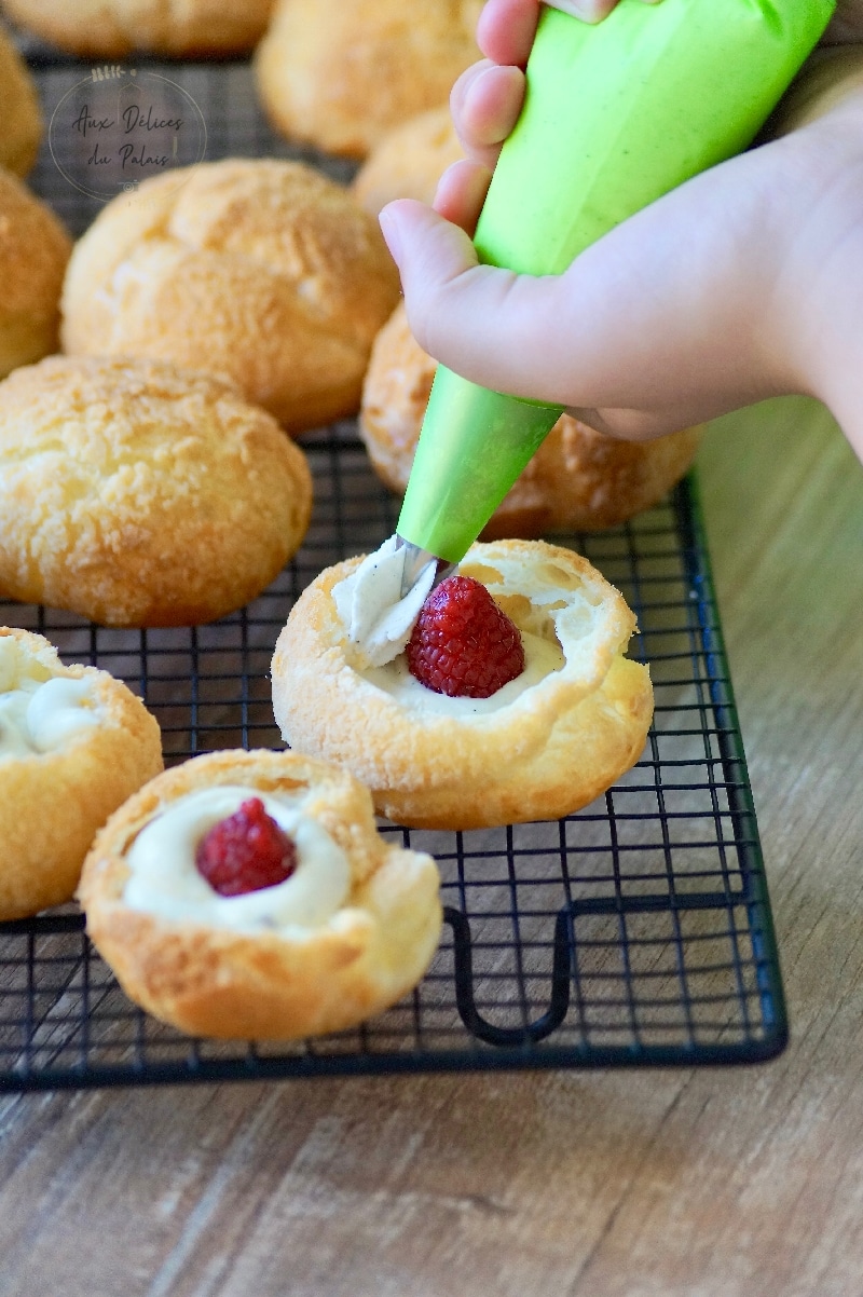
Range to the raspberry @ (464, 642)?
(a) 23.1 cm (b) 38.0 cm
(b) 38.0 cm
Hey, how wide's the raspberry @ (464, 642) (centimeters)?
2.0 cm
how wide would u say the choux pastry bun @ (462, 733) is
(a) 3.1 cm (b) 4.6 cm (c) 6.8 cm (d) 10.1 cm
(c) 6.8 cm
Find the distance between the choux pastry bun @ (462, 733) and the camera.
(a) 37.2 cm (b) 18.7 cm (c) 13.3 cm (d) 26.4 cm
(a) 37.2 cm
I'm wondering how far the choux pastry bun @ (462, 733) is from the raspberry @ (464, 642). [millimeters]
18 mm
